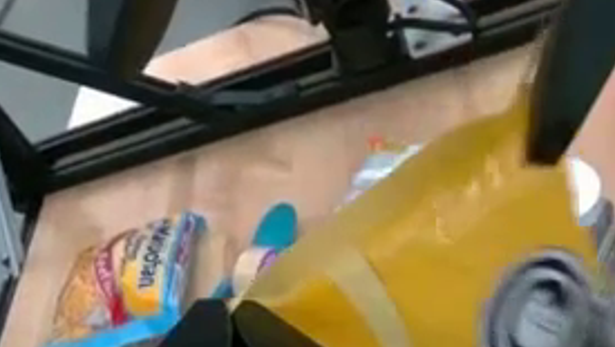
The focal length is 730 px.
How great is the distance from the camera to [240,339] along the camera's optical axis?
0.090 meters

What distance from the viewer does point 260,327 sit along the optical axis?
0.306ft

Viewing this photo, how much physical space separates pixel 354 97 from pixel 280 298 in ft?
1.827

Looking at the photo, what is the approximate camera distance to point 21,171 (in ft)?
2.301

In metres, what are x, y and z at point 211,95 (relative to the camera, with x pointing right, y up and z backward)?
(-0.090, 0.072, -0.668)

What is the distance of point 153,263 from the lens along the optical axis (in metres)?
0.527

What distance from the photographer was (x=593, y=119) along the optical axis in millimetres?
546

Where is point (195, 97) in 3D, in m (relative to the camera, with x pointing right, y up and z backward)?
(-0.103, 0.069, -0.659)

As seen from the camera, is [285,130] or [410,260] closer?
[410,260]

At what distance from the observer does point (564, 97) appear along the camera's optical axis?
0.322 feet

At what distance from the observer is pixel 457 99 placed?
23.97 inches

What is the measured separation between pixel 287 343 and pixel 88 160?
0.668 m

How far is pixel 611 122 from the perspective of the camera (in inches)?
21.29

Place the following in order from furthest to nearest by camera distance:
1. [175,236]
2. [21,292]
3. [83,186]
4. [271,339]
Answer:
[83,186], [21,292], [175,236], [271,339]

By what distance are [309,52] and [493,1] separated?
157 mm

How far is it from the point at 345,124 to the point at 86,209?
26.1 centimetres

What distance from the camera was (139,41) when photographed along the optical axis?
0.373 feet

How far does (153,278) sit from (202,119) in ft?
0.661

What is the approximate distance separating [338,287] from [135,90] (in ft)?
1.869

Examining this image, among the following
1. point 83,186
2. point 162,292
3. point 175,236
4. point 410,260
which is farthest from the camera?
point 83,186

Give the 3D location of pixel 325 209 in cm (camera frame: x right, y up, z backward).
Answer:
(1.1, -2.8, -57.5)

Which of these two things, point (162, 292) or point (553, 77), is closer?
point (553, 77)

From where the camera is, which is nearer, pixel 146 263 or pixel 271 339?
pixel 271 339
